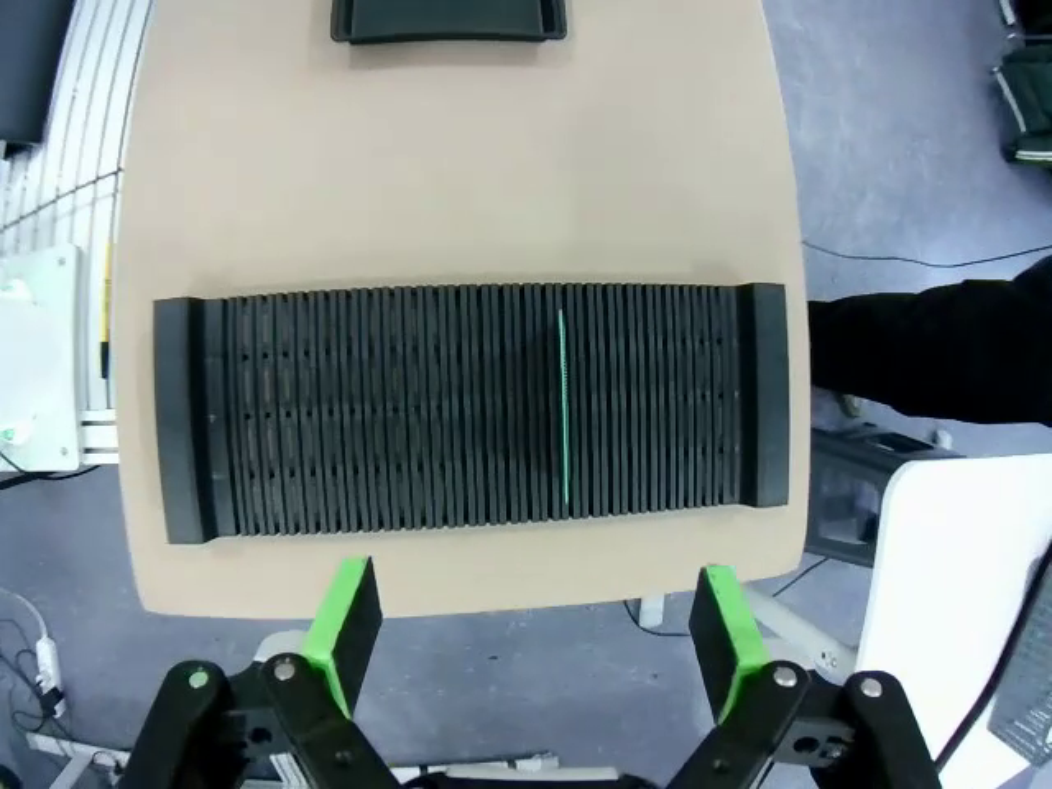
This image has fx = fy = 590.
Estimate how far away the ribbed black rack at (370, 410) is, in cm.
43.4
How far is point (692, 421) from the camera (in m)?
0.456
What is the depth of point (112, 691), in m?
1.226
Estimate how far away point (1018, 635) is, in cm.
60.4
